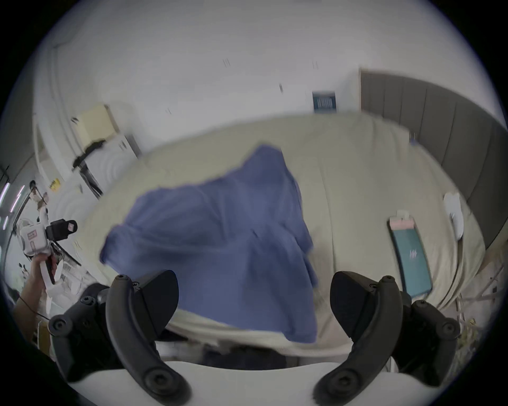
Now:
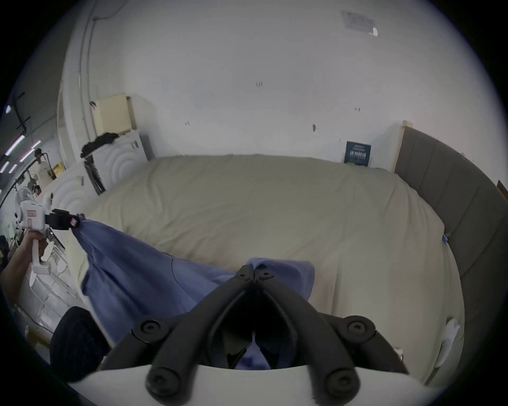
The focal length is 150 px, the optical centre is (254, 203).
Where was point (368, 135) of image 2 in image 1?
[330, 83]
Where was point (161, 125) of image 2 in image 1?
[143, 121]
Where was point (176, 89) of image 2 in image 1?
[151, 85]
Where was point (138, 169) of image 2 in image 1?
[131, 164]
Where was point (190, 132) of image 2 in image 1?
[172, 119]
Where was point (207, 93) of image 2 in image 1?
[182, 81]
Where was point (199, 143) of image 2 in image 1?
[183, 126]
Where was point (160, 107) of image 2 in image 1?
[139, 105]
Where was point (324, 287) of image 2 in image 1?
[310, 171]
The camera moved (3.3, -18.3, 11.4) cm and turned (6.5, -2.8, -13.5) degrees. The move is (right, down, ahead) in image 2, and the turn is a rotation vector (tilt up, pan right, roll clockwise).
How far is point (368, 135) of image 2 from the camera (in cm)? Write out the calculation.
Match in image 1: (330, 83)
Lens distortion: too large to triangulate
Estimated depth ~ 70.6 cm
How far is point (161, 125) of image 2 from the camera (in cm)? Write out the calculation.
Match in image 1: (143, 121)
Lens distortion: too large to triangulate
Estimated depth ~ 114.8 cm
